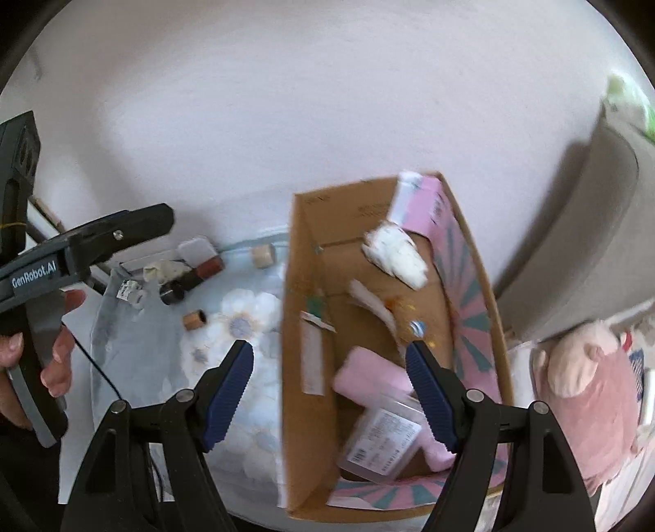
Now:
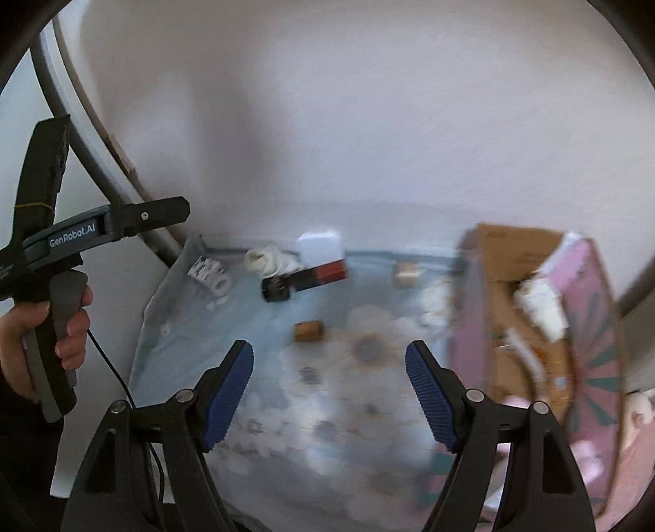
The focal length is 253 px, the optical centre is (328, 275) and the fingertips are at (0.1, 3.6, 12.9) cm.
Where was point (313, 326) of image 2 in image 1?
[195, 315]
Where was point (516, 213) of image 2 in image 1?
[337, 173]
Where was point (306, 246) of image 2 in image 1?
[186, 252]
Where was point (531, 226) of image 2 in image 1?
[355, 181]
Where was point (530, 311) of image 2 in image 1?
[379, 262]
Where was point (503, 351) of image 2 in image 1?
[353, 306]
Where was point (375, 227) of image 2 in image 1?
[233, 222]
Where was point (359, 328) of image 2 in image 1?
[231, 310]
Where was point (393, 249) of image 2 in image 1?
[251, 236]
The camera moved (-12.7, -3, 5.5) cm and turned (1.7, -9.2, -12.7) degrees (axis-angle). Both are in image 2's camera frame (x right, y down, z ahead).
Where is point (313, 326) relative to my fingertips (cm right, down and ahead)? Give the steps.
Match in image 1: (195, 315)
Lens distortion: too large to triangulate
Estimated depth: about 28.9 cm
Right of the camera = (x - centre x) * depth / focal length = (313 - 328) * 28.9 / 253 = -1.7 cm
Down from the camera = (y - centre y) * depth / focal length = (326 - 275) * 28.9 / 253 = 5.8 cm
From the fingertips = (right, down, depth) - fingertips = (-1.7, 5.8, 28.9) - (0.1, 3.6, 12.9) = (-1.8, 2.2, 16.0) cm
Between the fingers? no
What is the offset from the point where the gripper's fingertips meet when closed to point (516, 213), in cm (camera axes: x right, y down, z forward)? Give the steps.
Match in image 1: (337, 173)
Lens distortion: too large to triangulate
Estimated depth: about 20.7 cm
Right of the camera: about 20.0 cm
Down from the camera: about -6.6 cm
From the fingertips = (right, down, depth) - fingertips = (20.0, -6.6, 20.7) - (0.1, 3.6, 12.9) = (19.9, -10.2, 7.8) cm
Between the fingers? no
